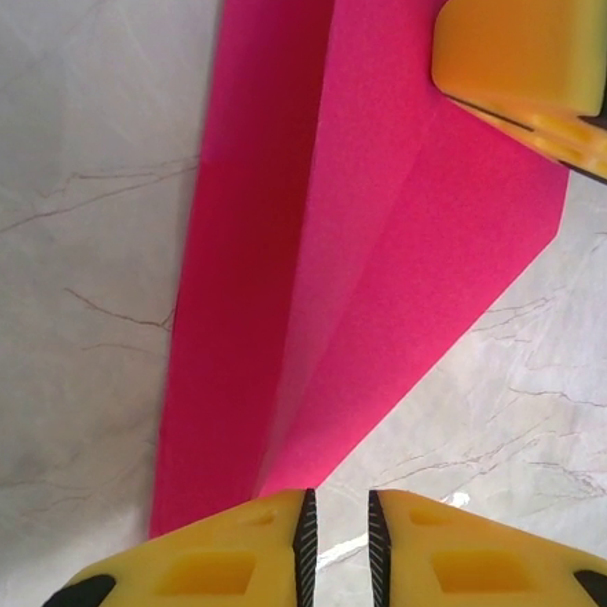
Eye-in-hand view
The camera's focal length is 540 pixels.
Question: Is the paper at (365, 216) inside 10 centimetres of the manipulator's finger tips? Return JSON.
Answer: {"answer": true}

